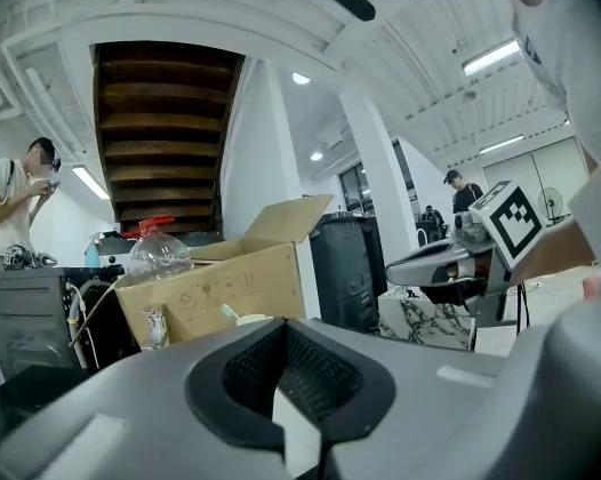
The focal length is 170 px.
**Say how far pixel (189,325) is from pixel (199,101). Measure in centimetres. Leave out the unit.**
168.4

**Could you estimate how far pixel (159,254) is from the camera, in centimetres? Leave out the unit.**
45.9

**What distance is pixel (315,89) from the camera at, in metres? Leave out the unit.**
3.349

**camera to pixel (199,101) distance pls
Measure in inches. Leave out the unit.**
42.4

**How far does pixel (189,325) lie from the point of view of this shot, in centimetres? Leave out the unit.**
38.1

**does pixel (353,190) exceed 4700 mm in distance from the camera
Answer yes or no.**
yes

